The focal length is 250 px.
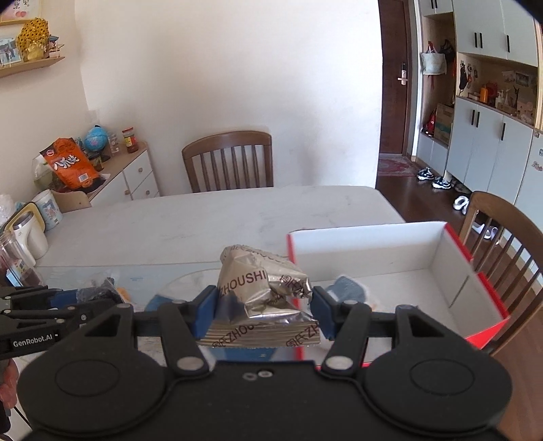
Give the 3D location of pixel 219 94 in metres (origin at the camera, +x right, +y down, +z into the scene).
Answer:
(-0.225, -0.680, 1.097)

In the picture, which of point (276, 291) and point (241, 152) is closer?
point (276, 291)

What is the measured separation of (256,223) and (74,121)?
121.6 centimetres

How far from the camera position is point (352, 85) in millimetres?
1053

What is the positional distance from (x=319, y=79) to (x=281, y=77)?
0.185 metres

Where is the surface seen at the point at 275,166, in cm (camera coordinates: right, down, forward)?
(5.0, -35.8, 133.2)

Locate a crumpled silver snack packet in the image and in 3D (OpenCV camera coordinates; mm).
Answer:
(261, 295), at (-2, 32, 128)

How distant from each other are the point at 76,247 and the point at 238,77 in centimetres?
100.3

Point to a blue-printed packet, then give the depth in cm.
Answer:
(350, 288), 34.2 cm

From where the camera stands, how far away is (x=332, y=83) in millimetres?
1057

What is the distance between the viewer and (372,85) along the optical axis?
1.041m

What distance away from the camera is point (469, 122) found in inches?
59.40

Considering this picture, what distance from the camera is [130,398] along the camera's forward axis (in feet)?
0.127

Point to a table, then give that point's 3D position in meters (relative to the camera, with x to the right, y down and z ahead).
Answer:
(210, 221), at (-0.134, -0.029, 0.610)

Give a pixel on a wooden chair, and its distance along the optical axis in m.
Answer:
(227, 161), 1.266 m

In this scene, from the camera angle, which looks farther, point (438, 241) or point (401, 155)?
point (401, 155)

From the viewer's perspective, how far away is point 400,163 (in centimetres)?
258.1

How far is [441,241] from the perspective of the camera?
0.362m

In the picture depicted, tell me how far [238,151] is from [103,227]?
79.9 cm

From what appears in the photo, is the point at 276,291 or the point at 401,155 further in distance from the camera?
the point at 401,155

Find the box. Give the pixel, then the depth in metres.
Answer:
(455, 261), 0.321 metres

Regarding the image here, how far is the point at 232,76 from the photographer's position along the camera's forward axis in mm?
1044
